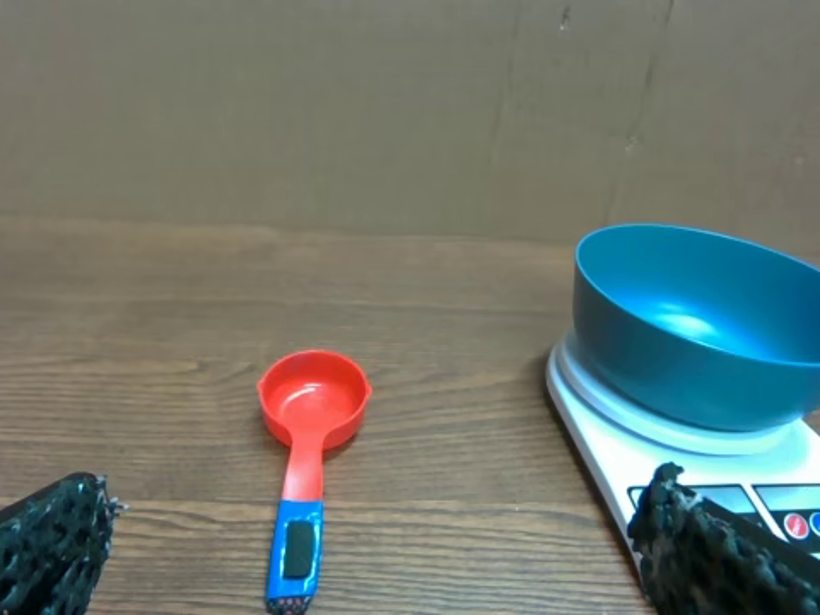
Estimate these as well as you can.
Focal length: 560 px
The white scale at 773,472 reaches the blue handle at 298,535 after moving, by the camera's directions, 10.2 inches to the left, 0.6 inches down and 1.9 inches back.
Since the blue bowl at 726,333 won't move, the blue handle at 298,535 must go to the right in the image to meet it.
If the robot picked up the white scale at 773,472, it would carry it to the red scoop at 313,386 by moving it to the left in the frame.
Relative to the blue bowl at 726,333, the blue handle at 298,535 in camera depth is closer.
